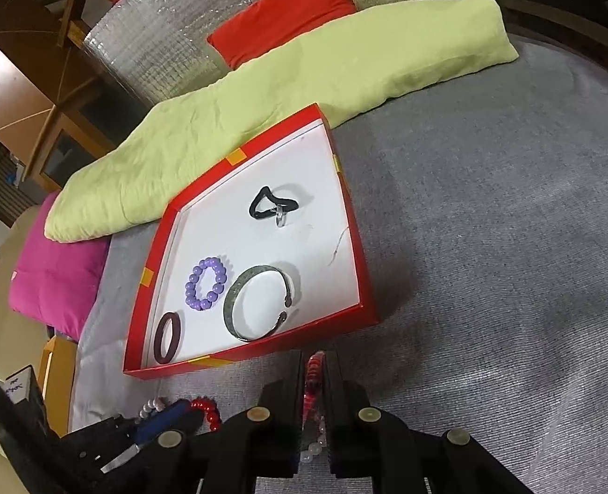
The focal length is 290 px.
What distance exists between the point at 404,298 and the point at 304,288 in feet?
0.243

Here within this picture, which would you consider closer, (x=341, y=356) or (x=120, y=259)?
(x=341, y=356)

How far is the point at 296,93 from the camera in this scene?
0.339 metres

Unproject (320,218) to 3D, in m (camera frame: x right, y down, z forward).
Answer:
(0.014, -0.023, 0.238)

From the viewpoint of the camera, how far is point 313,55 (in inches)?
13.34

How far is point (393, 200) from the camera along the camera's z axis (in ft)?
0.704

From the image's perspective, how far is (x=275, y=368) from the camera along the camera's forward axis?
18.2 cm

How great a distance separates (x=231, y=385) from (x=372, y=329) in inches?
4.51

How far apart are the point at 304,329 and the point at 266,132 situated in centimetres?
26.6

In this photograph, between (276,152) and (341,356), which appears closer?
(341,356)

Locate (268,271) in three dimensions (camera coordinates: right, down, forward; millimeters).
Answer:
(-29, 20, 233)

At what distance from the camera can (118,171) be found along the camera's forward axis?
443 mm

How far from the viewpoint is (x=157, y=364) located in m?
0.250

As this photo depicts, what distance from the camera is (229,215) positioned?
32.2cm

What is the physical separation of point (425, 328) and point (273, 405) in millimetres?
103

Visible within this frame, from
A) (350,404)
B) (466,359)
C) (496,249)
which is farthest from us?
(496,249)

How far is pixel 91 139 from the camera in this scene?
720mm
